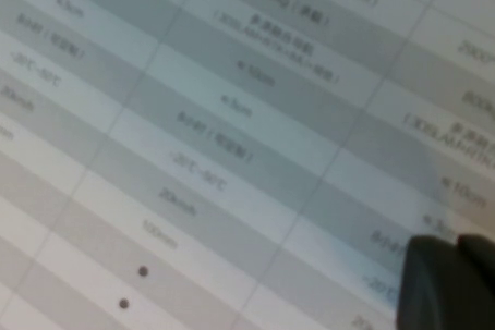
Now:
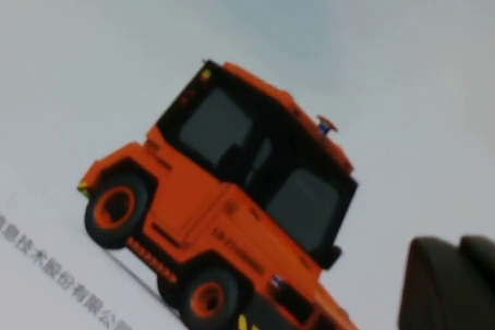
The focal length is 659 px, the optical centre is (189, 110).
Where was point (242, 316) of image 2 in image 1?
out of view
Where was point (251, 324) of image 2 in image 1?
out of view
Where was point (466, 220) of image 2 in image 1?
out of view
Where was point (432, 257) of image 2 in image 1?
on the gripper
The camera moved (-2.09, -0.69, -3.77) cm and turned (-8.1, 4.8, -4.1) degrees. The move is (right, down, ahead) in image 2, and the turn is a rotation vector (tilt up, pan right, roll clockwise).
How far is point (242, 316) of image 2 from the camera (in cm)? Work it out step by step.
Same point in image 1: out of view, so can't triangulate
Depth by eye ≈ 17.9 cm
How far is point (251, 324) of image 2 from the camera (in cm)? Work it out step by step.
Same point in image 1: out of view, so can't triangulate
Depth by eye ≈ 17.9 cm
